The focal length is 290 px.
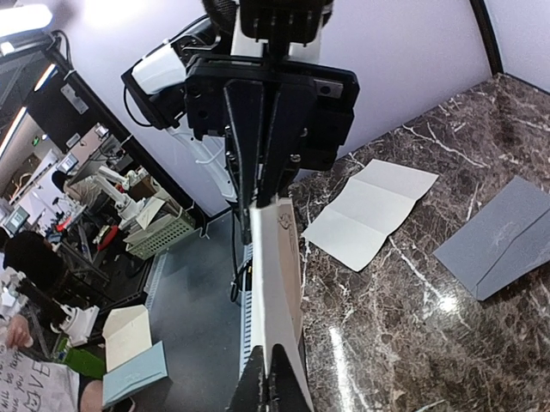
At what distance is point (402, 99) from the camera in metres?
0.691

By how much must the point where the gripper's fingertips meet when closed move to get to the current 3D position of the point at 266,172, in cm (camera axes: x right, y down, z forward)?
(0.0, -6.7, 3.8)

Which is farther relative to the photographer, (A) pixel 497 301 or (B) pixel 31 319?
(B) pixel 31 319

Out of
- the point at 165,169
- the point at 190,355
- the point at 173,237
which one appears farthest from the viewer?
the point at 173,237

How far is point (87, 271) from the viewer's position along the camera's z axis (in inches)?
120.98

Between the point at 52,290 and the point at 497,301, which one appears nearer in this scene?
the point at 497,301

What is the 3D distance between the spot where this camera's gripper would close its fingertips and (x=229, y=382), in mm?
443

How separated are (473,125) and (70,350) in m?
2.677

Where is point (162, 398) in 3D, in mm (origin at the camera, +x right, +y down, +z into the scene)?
(-216, 398, 495)

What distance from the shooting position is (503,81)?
1.795 feet

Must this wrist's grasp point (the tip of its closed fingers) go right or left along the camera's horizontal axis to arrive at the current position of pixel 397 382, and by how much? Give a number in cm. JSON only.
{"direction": "right", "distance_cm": 16.8}

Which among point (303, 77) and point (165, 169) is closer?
point (303, 77)

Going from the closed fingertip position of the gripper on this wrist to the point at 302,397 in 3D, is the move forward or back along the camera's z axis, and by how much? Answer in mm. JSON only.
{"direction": "back", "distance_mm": 31}

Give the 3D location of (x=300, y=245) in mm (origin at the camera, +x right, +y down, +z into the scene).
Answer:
(69, 81, 606)

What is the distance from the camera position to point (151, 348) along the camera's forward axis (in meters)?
0.624

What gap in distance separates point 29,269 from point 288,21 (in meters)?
2.769

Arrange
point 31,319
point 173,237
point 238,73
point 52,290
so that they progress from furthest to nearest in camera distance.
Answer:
point 31,319 → point 52,290 → point 173,237 → point 238,73

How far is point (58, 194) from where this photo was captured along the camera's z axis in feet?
10.694

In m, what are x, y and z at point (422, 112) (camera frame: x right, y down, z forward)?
(0.431, -0.260, 0.712)

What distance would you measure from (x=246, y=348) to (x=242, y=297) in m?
0.123

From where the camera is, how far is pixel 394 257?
44.9 cm

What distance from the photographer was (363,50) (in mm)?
623

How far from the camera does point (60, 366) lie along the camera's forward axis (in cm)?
78.3

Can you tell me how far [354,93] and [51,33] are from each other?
0.815 meters

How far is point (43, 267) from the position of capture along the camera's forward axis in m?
2.024

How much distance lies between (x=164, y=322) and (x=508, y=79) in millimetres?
1096

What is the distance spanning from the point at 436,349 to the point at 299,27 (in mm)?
387
